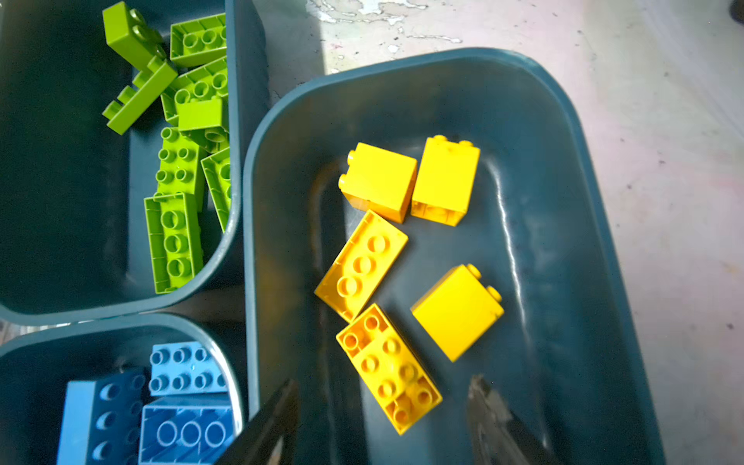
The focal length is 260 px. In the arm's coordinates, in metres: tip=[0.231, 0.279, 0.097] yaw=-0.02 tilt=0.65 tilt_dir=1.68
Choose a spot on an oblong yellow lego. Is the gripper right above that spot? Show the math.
Oblong yellow lego: pixel (388, 368)
Going straight down, the gripper lands at: (384, 352)
Error right in the picture: about 0.002 m
Error up in the picture: about -0.009 m
Picture right, in the arm's axes = (cos(yaw), sin(yaw)) = (cos(-0.02), sin(-0.02)) = (1.000, -0.020)
Picture up, in the arm's axes = (-sin(yaw), cos(yaw)) = (0.020, 1.000)
Move = error right * picture right + error up * picture up = 0.002 * (1.000, -0.020) + (-0.009) * (0.020, 1.000) = (0.002, -0.009) m
Goal = tip + move = (0.231, 0.279) + (0.002, -0.009) = (0.233, 0.270) m
Distance to move = sqrt(0.002^2 + (-0.009)^2) = 0.009 m
Lined up (within 0.02 m)? 0.009 < 0.02, so yes
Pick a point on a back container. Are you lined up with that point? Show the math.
Back container: pixel (443, 61)
Going straight down, the gripper lands at: (384, 352)
Error right in the picture: about 0.034 m
Error up in the picture: about 0.140 m
Picture right, in the arm's axes = (cos(yaw), sin(yaw)) = (cos(-0.02), sin(-0.02)) = (1.000, -0.020)
Picture up, in the arm's axes = (-sin(yaw), cos(yaw)) = (0.020, 1.000)
Move = error right * picture right + error up * picture up = 0.034 * (1.000, -0.020) + 0.140 * (0.020, 1.000) = (0.037, 0.139) m
Goal = tip + move = (0.231, 0.279) + (0.037, 0.139) = (0.268, 0.418) m
Distance to move = sqrt(0.037^2 + 0.139^2) = 0.144 m
Lined up (within 0.02 m)? 0.144 >= 0.02, so no
